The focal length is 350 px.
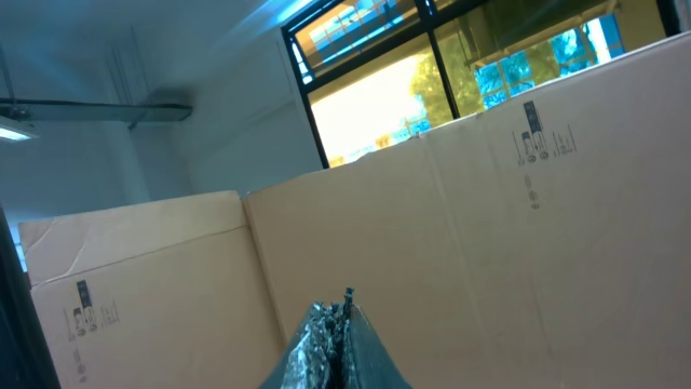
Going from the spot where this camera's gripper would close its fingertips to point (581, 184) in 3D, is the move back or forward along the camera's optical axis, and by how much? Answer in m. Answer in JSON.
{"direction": "forward", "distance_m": 0.613}

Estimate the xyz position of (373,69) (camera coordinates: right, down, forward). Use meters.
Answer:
(0.267, -1.070, 3.041)

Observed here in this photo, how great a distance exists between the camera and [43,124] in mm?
3437

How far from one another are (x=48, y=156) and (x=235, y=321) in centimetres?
346.3

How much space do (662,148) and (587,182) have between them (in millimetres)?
127

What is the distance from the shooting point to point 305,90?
3.26m

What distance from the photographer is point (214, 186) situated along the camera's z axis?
152.79 inches

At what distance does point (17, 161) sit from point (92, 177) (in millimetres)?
588

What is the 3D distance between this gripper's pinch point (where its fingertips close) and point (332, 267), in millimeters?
1007

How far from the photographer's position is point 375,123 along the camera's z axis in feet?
10.20

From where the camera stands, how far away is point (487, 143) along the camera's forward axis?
794mm

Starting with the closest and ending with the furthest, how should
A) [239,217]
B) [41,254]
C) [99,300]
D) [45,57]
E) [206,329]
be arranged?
[41,254] < [99,300] < [206,329] < [239,217] < [45,57]

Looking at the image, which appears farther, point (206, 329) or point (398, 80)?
point (398, 80)

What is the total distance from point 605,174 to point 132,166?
13.652 ft

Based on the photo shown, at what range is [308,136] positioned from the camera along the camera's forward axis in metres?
3.26

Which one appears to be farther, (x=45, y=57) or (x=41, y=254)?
(x=45, y=57)

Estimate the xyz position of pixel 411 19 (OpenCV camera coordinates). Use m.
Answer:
(0.562, -1.396, 2.816)

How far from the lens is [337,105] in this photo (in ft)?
10.63

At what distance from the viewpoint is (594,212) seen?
703mm

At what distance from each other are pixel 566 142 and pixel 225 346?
1112 millimetres

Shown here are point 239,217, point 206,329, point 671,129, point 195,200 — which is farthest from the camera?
point 239,217

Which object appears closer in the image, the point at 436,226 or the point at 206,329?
the point at 436,226

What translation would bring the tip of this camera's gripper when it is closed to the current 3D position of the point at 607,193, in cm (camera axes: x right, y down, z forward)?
(52.5, -3.3, 59.3)

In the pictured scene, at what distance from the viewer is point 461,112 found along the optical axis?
9.193 ft

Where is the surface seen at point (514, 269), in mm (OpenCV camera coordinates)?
(394, 175, 798)

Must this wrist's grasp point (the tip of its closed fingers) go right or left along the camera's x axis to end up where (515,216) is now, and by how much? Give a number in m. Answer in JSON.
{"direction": "right", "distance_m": 0.388}

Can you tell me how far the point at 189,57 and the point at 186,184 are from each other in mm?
1444
